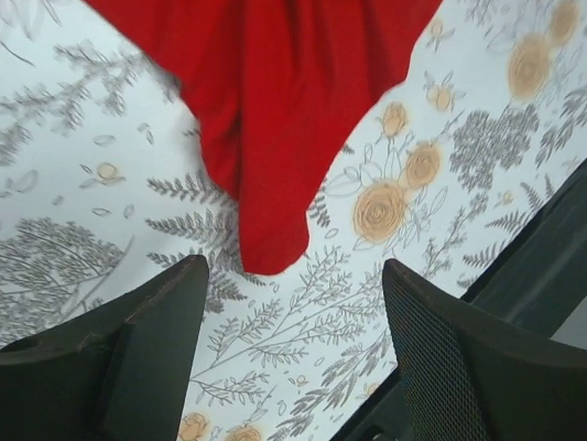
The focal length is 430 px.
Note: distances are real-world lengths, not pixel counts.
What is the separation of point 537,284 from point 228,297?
28.0cm

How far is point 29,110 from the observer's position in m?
0.176

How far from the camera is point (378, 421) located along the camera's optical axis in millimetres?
335

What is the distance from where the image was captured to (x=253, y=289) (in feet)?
0.816

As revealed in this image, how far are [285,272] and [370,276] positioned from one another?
6.3 cm

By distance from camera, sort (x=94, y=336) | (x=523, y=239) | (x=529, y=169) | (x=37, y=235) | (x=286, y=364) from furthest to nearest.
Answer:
(x=523, y=239)
(x=529, y=169)
(x=286, y=364)
(x=37, y=235)
(x=94, y=336)

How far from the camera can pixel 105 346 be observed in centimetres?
7.5

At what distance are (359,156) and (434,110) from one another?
0.196 feet

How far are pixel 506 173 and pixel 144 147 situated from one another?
0.251 meters

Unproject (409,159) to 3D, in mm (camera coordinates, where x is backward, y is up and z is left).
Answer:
(-270, 38, -72)

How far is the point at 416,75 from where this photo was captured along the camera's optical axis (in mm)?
254

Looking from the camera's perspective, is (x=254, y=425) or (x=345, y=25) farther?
(x=254, y=425)

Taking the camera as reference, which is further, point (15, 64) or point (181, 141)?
point (181, 141)

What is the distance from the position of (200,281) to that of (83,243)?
0.288ft

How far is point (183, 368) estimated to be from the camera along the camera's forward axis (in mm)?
123

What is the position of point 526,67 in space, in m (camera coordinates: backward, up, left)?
(-0.291, 0.104, -0.160)

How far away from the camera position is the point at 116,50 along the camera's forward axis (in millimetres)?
183

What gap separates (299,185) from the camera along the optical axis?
22.0cm

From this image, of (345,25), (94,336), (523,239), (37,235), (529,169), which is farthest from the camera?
(523,239)

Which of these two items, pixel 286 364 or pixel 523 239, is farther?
pixel 523 239

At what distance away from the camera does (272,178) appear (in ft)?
0.678

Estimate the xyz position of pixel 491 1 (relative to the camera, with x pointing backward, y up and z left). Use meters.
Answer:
(-0.262, 0.135, -0.122)

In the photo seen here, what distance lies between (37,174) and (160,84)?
0.066m
